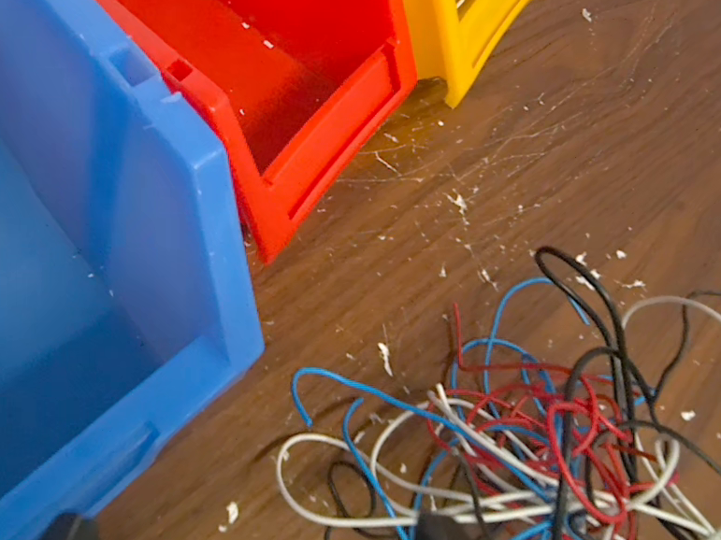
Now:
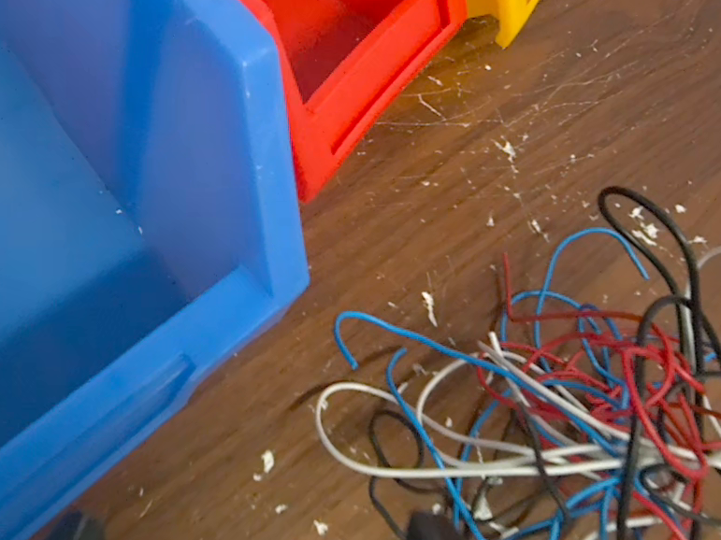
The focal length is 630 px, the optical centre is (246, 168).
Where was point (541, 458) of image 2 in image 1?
[480, 505]
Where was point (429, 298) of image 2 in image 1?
[385, 348]
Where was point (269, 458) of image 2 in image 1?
[234, 509]
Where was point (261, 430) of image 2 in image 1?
[226, 482]
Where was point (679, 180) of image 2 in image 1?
[619, 226]
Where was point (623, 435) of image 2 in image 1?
[554, 482]
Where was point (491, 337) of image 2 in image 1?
[438, 389]
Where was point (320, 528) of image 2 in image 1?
out of view
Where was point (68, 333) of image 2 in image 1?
[42, 396]
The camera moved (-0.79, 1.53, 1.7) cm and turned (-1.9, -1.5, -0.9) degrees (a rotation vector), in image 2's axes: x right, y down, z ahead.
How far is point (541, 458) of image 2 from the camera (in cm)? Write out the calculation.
In image 1: (480, 505)
Lens distortion: small, but non-square pixels can throw off triangulation
Depth ≈ 21.4 cm
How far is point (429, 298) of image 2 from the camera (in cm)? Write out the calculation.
In image 1: (385, 348)
Lens distortion: small, but non-square pixels can throw off triangulation
Depth ≈ 24.6 cm
